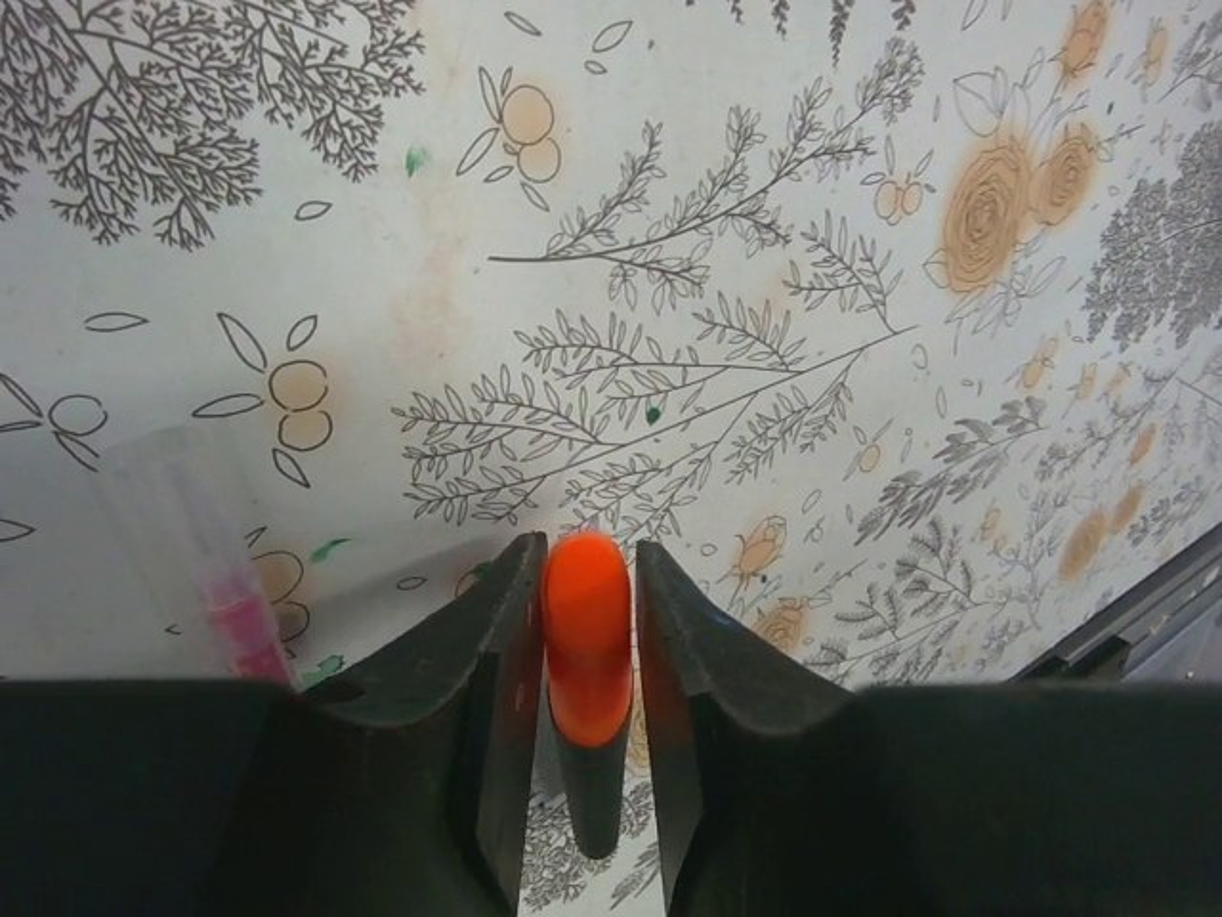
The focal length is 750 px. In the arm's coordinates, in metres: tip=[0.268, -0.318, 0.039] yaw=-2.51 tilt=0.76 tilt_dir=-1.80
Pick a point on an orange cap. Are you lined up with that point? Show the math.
Orange cap: pixel (587, 593)
Spot straight below the gripper: (536, 518)
Error right in the picture ≈ -0.013 m (measured in the arm's xy plane; from this camera angle, the point appears right of the landing spot)
Error up in the picture ≈ 0.004 m
Picture right, in the arm's axes = (cos(yaw), sin(yaw)) = (cos(-2.51), sin(-2.51)) = (-0.807, -0.590)
Picture up, in the arm's axes = (-sin(yaw), cos(yaw)) = (0.590, -0.807)
Move = error right · picture right + error up · picture up = -0.013 · (-0.807, -0.590) + 0.004 · (0.590, -0.807) = (0.013, 0.004) m
Target = tip + move = (0.268, -0.318) + (0.013, 0.004) = (0.281, -0.314) m
Distance to move = √(0.013² + 0.004²) = 0.014 m
Lined up (within 0.02 m)? 0.014 < 0.02, so yes
